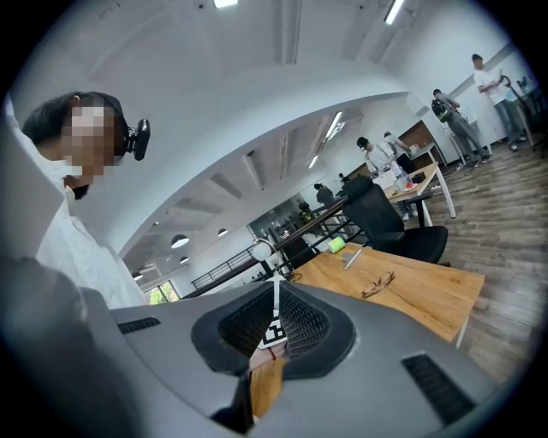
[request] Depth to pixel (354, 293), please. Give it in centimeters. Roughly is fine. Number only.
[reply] 43
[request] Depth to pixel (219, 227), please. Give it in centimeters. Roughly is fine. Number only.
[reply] 590
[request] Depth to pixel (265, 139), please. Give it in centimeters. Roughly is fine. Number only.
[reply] 148
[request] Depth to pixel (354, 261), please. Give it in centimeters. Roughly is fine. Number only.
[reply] 64
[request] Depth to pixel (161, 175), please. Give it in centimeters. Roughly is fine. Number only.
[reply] 139
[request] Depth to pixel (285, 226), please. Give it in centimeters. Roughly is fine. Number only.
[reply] 594
